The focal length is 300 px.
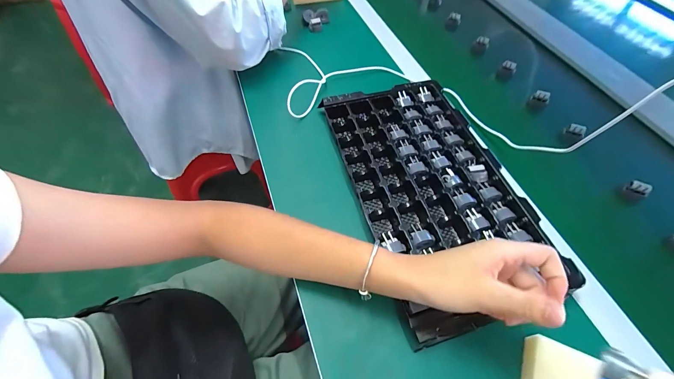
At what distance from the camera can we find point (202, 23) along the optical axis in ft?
1.457

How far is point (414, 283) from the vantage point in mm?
260

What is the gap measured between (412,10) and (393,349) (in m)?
1.658

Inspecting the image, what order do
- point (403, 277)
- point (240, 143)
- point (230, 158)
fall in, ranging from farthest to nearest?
point (230, 158) → point (240, 143) → point (403, 277)

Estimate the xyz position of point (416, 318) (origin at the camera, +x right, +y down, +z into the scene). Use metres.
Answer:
(0.080, 0.131, 0.303)

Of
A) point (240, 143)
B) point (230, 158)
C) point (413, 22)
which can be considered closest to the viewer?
point (240, 143)

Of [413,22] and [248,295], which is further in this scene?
[413,22]

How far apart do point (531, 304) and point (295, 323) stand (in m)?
0.429

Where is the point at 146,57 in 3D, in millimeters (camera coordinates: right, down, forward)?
(-359, -249, 566)

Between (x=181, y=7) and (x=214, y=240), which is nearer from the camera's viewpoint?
(x=214, y=240)

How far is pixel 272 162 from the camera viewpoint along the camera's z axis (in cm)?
76.9

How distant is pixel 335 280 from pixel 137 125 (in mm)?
588

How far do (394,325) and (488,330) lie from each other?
10.0cm

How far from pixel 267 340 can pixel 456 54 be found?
160.4 centimetres

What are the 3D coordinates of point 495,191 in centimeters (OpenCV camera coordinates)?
(20.8, 0.3, 39.4)

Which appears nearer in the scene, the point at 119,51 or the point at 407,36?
the point at 119,51

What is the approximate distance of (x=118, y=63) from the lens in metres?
0.572

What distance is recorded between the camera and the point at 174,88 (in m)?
0.614

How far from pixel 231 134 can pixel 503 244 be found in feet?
1.998

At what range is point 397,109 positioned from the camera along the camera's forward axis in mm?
469

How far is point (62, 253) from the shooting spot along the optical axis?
254mm

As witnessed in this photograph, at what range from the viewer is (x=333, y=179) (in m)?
0.809

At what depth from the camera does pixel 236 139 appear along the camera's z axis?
2.307ft
